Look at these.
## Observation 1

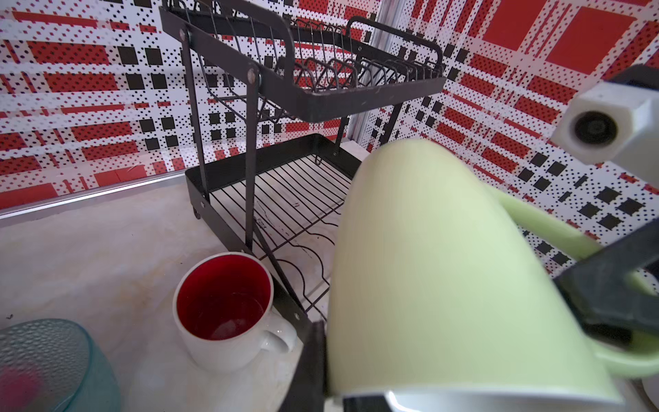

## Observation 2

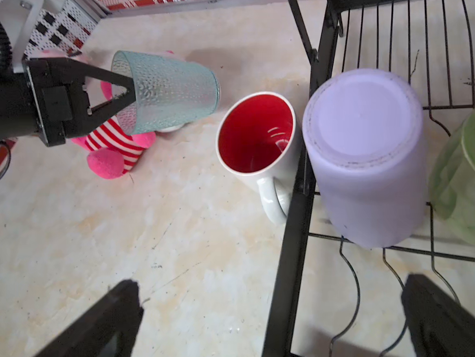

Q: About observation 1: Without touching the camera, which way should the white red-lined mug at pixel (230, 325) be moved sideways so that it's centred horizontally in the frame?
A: Right.
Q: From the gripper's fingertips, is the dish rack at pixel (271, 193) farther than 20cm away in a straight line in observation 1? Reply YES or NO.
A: YES.
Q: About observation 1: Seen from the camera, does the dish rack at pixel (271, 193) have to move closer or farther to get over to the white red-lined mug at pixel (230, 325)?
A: Closer.
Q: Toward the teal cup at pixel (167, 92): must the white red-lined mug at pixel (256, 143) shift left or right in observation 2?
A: Left.
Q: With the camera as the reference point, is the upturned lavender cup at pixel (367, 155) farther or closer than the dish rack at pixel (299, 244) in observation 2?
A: Closer.
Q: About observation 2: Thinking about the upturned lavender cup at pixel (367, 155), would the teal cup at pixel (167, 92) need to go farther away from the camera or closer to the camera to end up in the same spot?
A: Closer.
